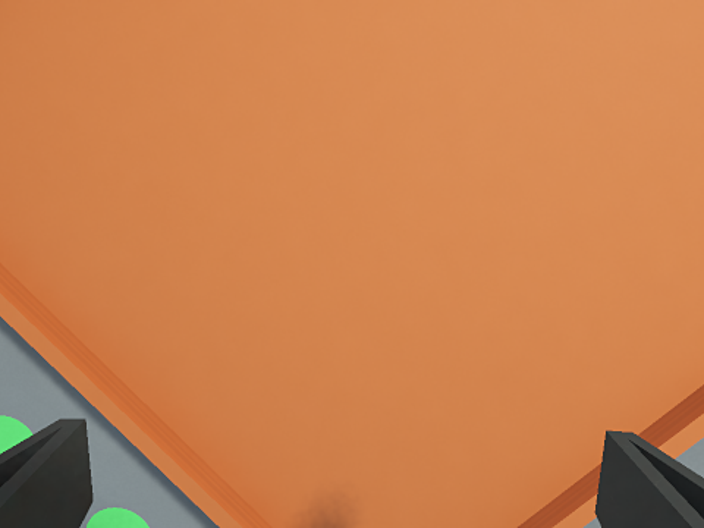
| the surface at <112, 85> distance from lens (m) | 0.182 |
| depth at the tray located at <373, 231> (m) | 0.183 |
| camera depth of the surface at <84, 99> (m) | 0.184 |
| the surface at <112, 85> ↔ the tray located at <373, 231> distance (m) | 0.080 |
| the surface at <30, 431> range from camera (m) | 0.210 |
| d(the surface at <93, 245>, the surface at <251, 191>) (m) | 0.049 |
